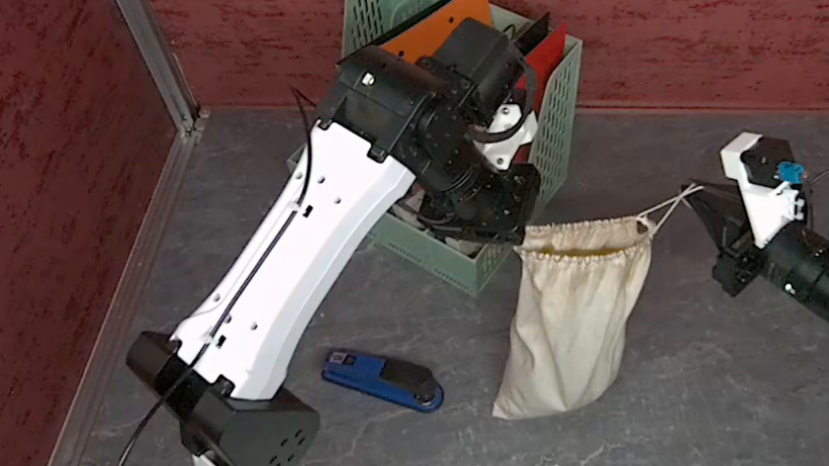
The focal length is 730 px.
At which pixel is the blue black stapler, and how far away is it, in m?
(418, 386), 0.889 m
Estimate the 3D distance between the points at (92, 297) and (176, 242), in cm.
12.9
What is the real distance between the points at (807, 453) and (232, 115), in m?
0.999
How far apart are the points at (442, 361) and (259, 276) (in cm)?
52.3
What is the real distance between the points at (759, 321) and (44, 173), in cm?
93.7
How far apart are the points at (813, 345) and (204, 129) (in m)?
0.994
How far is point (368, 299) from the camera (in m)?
1.011
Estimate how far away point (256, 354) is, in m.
0.455
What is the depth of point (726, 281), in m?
0.639
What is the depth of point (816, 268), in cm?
59.4
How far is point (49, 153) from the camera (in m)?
0.907
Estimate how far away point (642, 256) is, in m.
0.717
